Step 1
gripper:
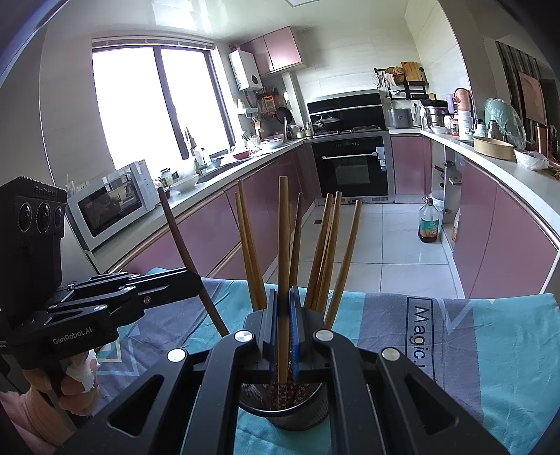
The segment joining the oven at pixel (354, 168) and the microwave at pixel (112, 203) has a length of 2108 mm.
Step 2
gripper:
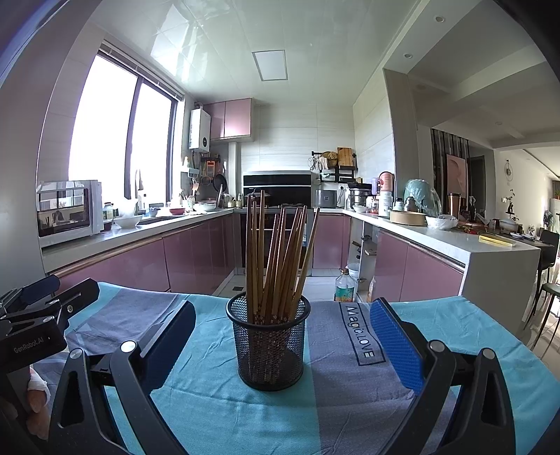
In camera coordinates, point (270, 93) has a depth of 2271 mm.
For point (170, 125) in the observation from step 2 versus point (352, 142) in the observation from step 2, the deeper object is point (352, 142) in the observation from step 2.
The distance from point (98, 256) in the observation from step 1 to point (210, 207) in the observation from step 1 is 576 mm.
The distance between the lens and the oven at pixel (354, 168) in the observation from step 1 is 2070 mm.
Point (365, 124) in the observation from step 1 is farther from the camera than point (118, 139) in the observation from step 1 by 1023 mm.
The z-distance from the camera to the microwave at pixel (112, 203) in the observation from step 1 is 687 mm.
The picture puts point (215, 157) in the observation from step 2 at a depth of 2763 mm.
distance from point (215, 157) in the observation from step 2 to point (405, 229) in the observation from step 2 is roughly 2672 mm
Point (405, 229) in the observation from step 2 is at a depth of 876 mm.
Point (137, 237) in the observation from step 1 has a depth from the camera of 657 mm.
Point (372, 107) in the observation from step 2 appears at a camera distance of 1829 mm.
